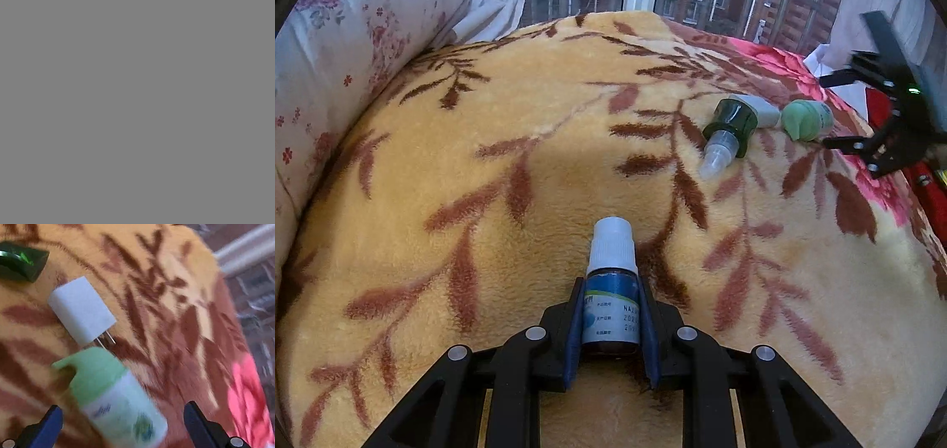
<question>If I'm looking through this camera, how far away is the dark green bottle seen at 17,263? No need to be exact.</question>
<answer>~4 inches</answer>
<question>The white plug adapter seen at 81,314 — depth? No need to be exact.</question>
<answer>~5 inches</answer>
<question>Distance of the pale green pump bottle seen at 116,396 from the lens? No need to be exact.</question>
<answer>~4 inches</answer>
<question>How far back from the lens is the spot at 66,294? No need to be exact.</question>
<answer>~5 inches</answer>
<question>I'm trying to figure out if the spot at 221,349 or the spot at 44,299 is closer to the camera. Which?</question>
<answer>The spot at 44,299</answer>
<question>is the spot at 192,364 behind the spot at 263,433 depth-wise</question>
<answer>No</answer>
